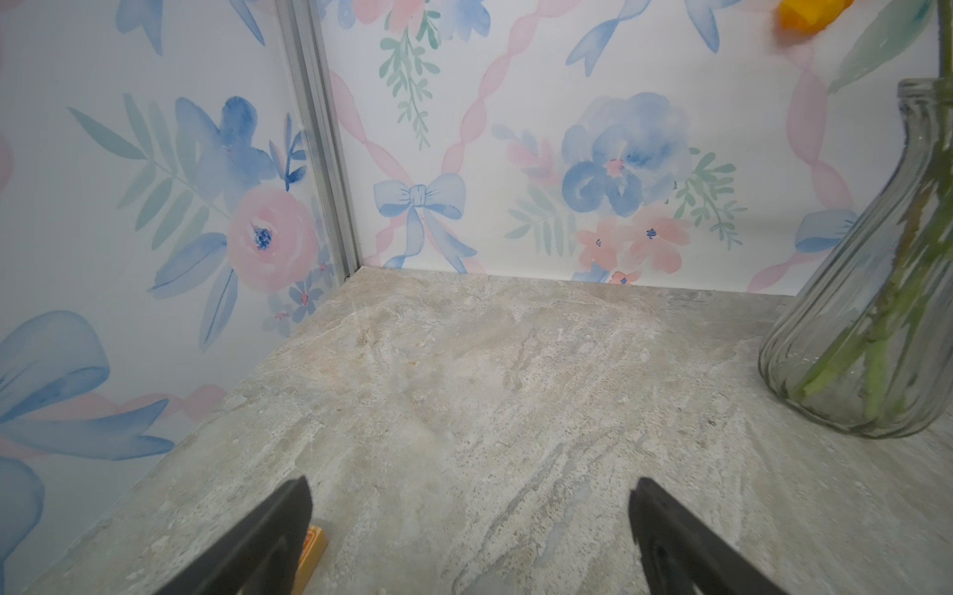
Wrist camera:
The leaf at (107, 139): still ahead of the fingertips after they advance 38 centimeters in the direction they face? no
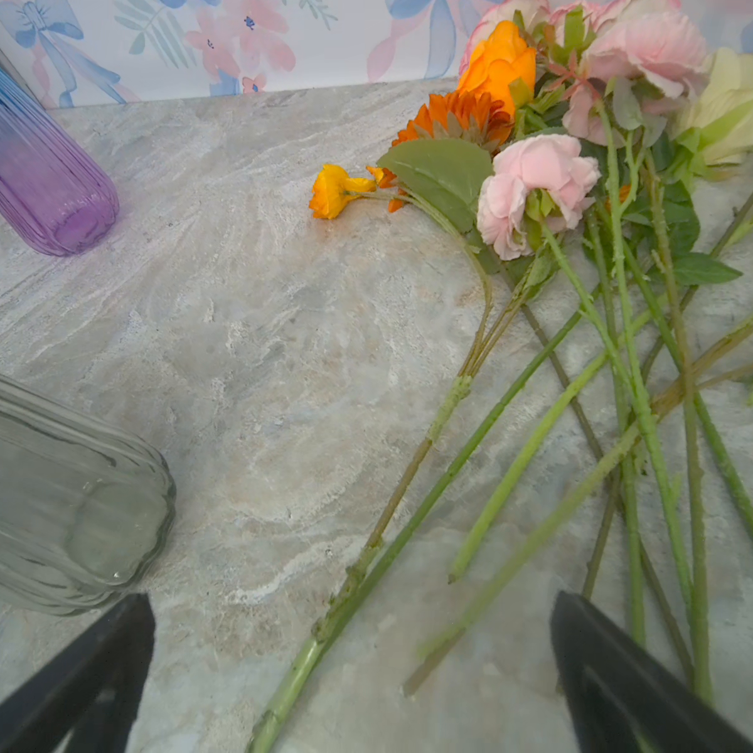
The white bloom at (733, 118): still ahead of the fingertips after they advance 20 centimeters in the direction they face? yes
